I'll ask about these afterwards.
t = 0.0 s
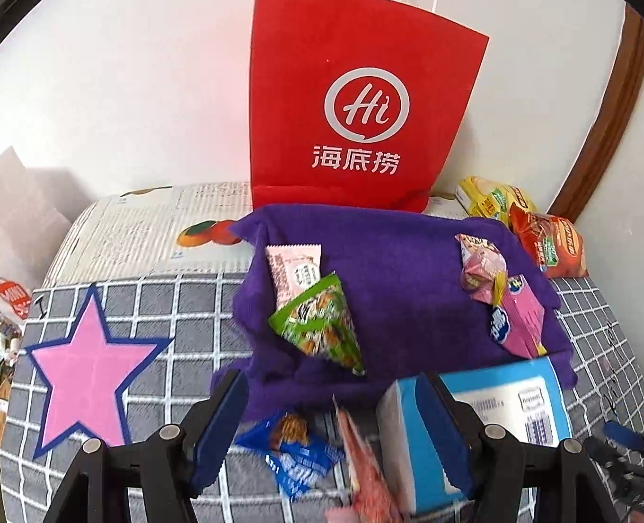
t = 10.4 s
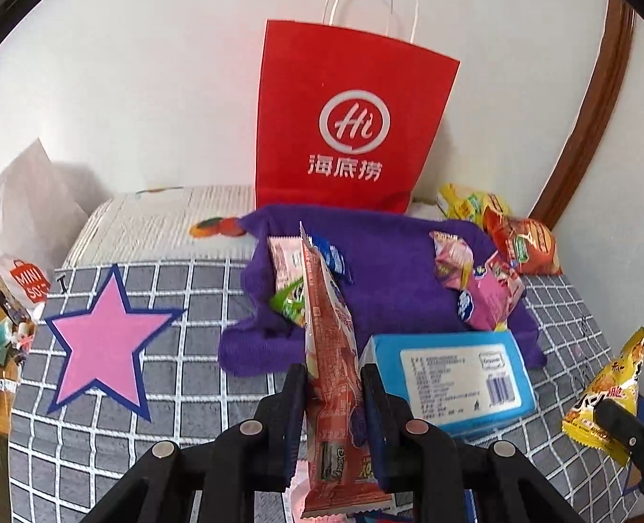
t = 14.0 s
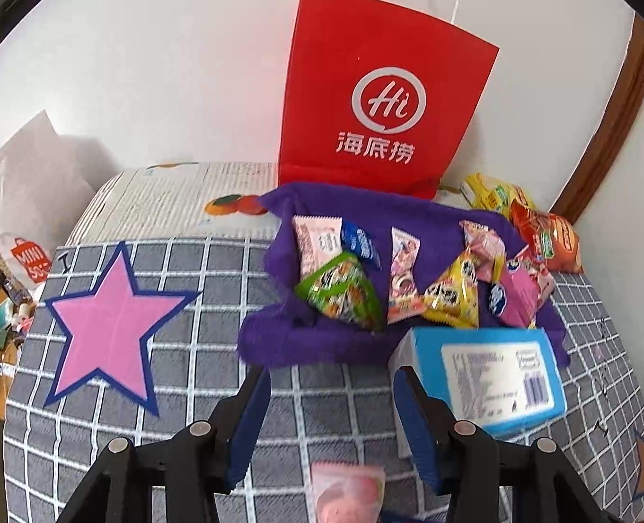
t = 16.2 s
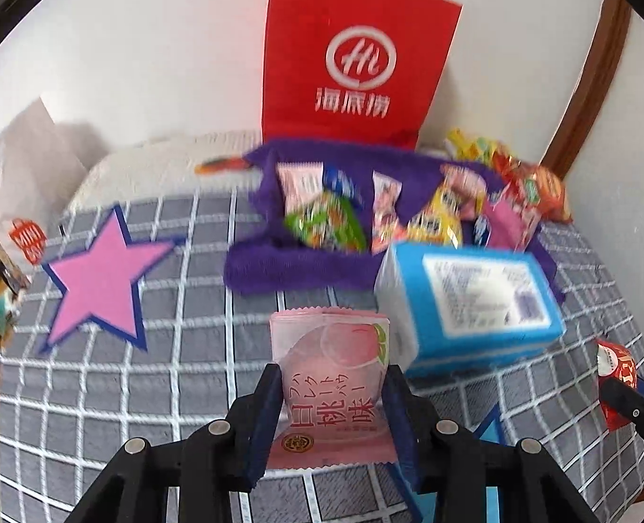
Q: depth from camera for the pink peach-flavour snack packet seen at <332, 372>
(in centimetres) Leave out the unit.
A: 10.8
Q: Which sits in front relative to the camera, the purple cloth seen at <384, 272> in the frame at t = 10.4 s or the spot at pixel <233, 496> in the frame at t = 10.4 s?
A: spot at pixel <233, 496> in the frame at t = 10.4 s
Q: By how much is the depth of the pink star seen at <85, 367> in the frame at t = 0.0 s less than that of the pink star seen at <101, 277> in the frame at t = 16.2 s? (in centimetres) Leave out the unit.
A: 3.4
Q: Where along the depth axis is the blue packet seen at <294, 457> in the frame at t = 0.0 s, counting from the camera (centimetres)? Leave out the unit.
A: 15.9
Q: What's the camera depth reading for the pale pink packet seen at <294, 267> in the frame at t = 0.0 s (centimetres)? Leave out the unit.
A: 26.3
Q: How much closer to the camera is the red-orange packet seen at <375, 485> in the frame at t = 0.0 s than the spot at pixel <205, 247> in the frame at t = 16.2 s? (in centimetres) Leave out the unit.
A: 11.9
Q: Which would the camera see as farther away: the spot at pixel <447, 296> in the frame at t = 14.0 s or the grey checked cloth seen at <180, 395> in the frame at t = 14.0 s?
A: spot at pixel <447, 296> in the frame at t = 14.0 s
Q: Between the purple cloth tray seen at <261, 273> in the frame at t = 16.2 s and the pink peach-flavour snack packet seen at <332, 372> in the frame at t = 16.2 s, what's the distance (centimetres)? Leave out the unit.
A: 12.8
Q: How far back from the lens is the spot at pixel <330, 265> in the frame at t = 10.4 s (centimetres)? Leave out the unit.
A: 30.1
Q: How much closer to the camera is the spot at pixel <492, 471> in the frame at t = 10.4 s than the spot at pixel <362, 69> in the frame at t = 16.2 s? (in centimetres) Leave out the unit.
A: 24.8
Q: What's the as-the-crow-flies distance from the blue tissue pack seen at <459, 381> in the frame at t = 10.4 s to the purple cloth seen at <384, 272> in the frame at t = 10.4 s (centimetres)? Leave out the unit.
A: 17.9
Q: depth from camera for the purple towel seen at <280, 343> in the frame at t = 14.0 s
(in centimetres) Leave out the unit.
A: 20.5
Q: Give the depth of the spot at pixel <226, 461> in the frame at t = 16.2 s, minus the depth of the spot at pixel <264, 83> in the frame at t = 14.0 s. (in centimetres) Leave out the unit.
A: -28.9
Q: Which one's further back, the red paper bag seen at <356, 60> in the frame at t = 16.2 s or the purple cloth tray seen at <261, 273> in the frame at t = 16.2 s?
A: red paper bag
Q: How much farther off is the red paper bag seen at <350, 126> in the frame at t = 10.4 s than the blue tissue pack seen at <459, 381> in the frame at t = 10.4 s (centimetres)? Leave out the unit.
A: 12.2
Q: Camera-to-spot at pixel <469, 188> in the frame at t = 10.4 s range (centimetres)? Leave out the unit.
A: 48.1
